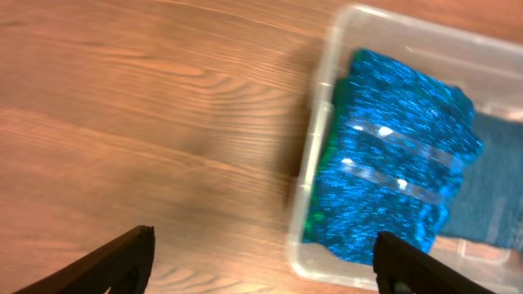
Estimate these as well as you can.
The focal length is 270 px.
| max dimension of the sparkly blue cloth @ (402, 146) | 22.0 cm |
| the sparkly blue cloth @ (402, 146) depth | 27.2 cm |
